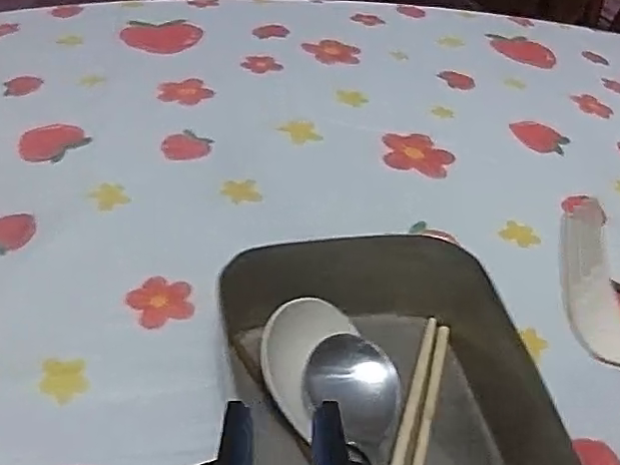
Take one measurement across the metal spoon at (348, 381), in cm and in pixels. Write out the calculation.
Real span ≈ 4.8 cm
Edges: (314, 349), (394, 425)
Apparent span = √((394 - 314)² + (425 - 349)²) = 110 px
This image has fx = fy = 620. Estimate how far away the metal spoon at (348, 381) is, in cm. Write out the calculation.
Distance = focal length × real span / apparent span = 620 × 4.8 / 110 = 27.1 cm
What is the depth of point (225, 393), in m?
0.28
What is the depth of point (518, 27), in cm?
67.0
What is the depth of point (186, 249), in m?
0.35
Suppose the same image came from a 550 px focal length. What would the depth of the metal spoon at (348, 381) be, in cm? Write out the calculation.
Distance = focal length × real span / apparent span = 550 × 4.8 / 110 = 24.0 cm
